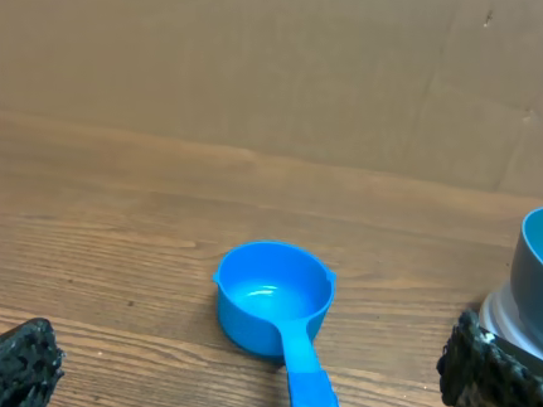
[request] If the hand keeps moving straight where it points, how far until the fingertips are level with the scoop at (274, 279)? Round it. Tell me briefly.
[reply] Estimated 21 cm.
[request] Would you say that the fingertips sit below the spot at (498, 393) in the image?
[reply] No.
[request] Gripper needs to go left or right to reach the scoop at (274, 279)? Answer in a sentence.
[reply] I'd say right.
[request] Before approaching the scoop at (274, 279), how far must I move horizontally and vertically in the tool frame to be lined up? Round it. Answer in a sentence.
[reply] It's 1 cm right and 14 cm down in the gripper's frame.
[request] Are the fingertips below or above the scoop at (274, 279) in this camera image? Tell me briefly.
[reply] The fingertips appear below the scoop at (274, 279) in the camera image.
